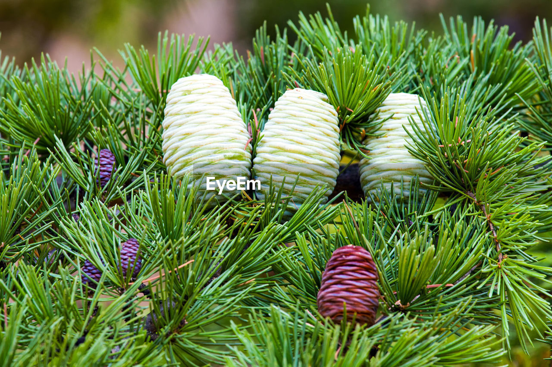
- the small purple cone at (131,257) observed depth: 36 centimetres
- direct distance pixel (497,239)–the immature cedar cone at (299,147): 13 centimetres
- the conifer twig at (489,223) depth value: 40 centimetres
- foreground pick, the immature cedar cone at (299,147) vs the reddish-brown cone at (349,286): the reddish-brown cone
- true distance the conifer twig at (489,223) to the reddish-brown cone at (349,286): 12 centimetres
